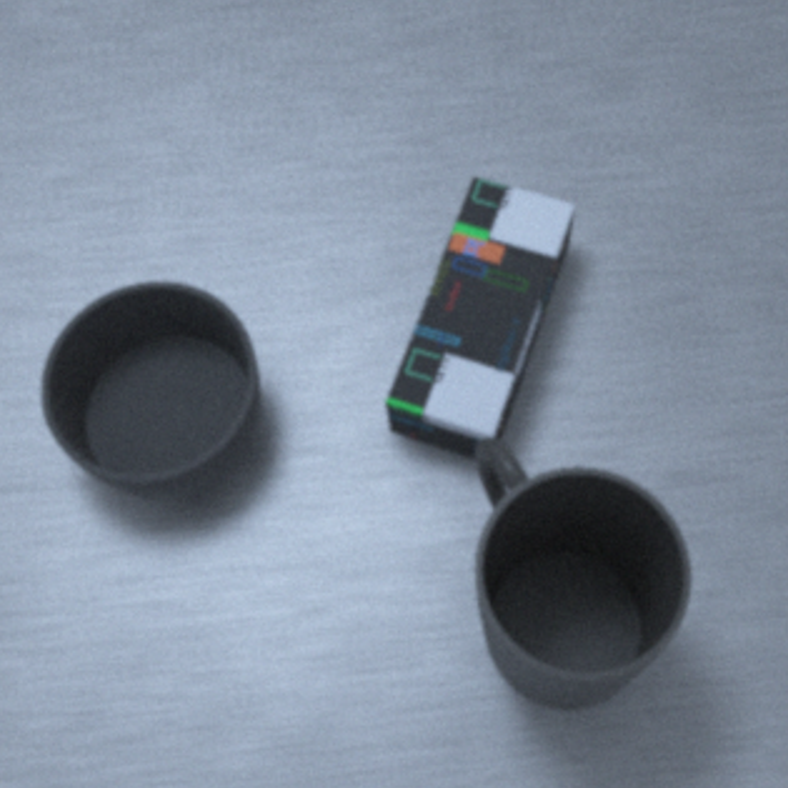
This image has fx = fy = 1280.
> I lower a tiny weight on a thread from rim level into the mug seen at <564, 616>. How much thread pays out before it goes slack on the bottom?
Around 0.105 metres.
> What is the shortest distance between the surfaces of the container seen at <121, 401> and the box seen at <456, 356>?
Around 0.061 metres.
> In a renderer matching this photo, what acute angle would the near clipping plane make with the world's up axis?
Around 68°.
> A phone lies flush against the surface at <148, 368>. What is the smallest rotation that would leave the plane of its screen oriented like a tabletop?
Around 0°.
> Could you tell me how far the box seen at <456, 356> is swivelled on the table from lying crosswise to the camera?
Around 70°.
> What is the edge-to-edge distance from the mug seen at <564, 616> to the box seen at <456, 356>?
Around 0.012 metres.
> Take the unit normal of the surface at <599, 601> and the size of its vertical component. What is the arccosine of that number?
Around 0°.
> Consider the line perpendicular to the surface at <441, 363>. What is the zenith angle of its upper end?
Around 0°.
